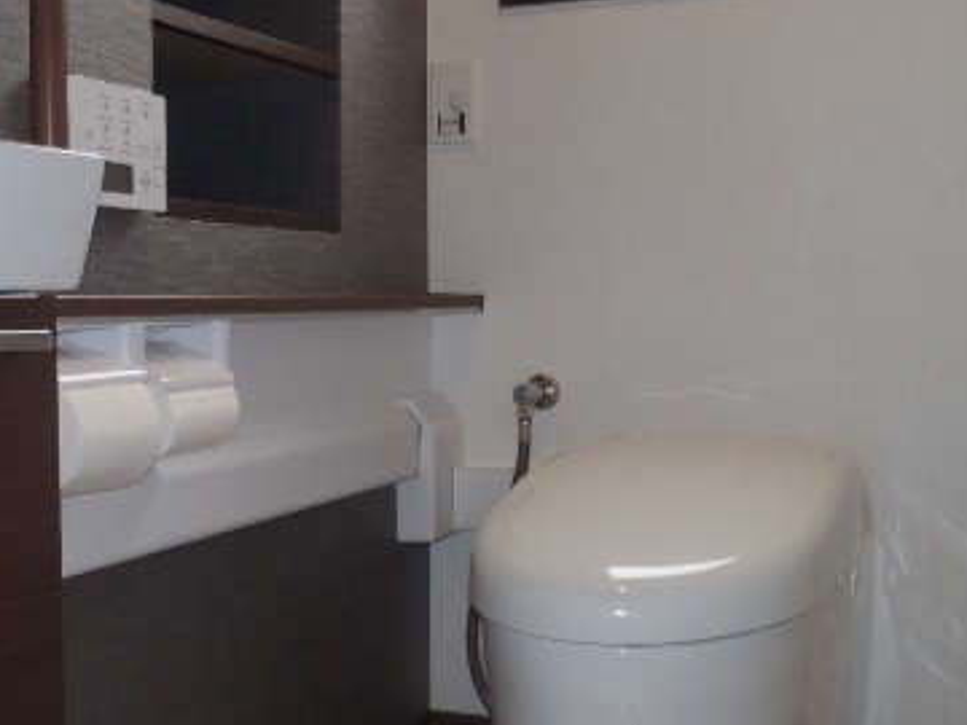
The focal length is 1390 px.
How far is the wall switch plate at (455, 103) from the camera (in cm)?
202.9
